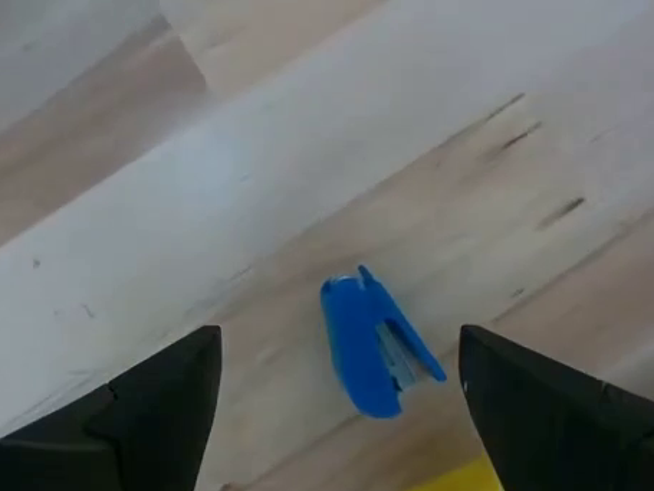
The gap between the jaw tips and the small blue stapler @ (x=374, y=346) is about 2 centimeters.
